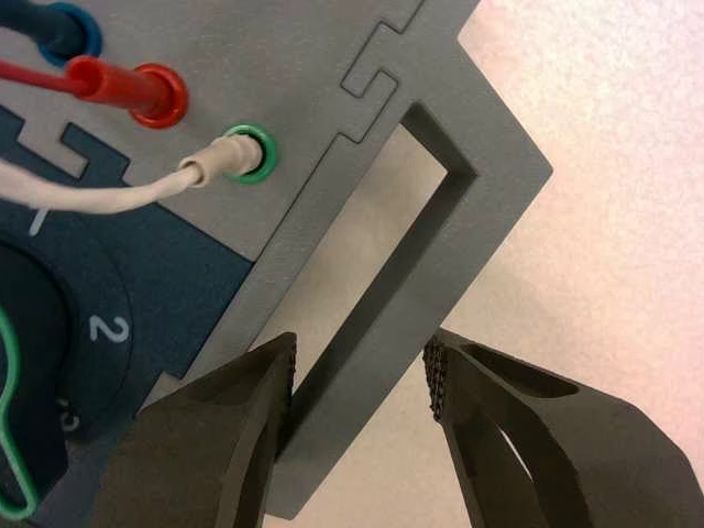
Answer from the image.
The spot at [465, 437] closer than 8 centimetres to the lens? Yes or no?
no
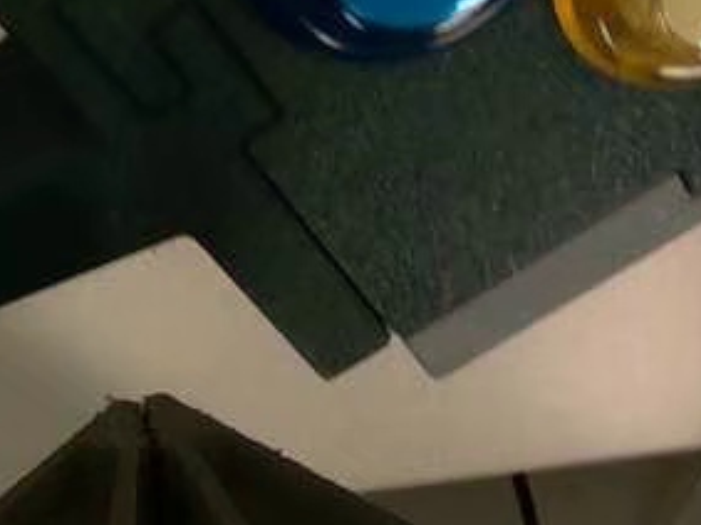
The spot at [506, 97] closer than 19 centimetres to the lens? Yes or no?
yes
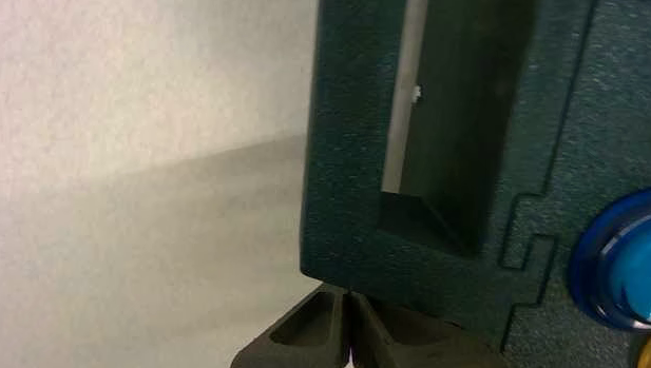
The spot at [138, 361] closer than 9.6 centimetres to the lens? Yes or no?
no
